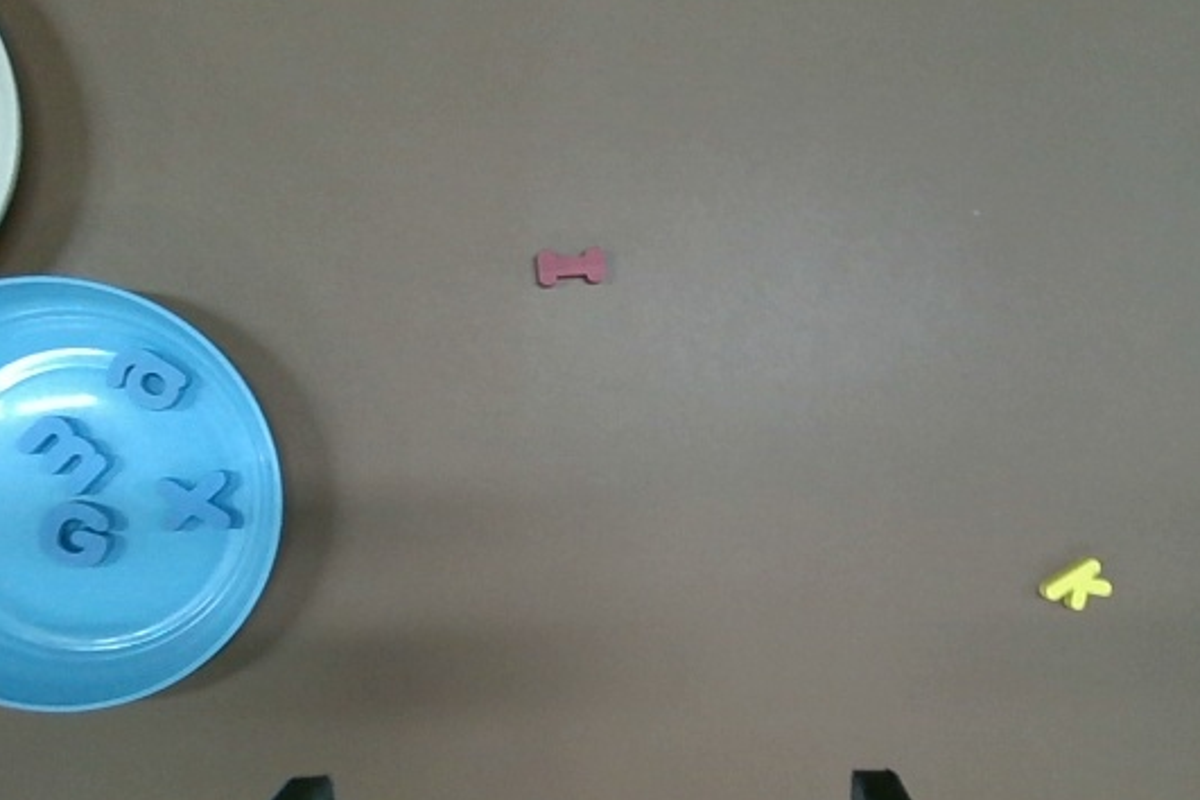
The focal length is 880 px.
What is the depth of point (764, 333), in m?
0.440
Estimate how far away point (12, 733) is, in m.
0.419
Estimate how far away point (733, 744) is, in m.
0.456
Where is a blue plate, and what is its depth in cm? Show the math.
Pixel: (102, 475)
Edge pixels: (103, 285), (103, 706)
Size in the image = 706 - 285 = 421 px
Physical size: about 19.1 cm
Distance from the camera = focal length * physical size / size in the image = 880 * 19.1 / 421 = 39.9 cm
